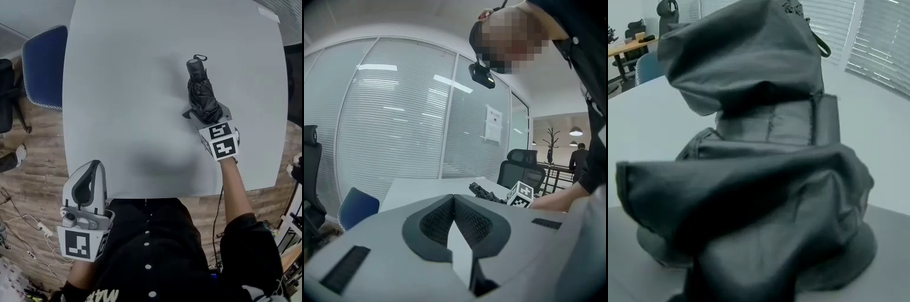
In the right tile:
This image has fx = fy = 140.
Input: Could you estimate how far the point at (857, 109) is from the camera? Use meters.
Output: 0.291 metres.
Input: Could you estimate how far the point at (851, 102) is from the camera? Use meters.
Output: 0.306 metres.
Input: Could you estimate how far the point at (873, 116) is from the camera? Use meters.
Output: 0.277 metres.
Input: Could you estimate how far the point at (838, 56) is from the camera? Use meters.
Output: 0.431 metres.
Input: Could you estimate how far the point at (681, 102) is from the camera? Use meters.
Output: 0.276 metres.
Input: Could you estimate how far the point at (655, 17) is from the camera? Use meters.
Output: 1.089 metres.
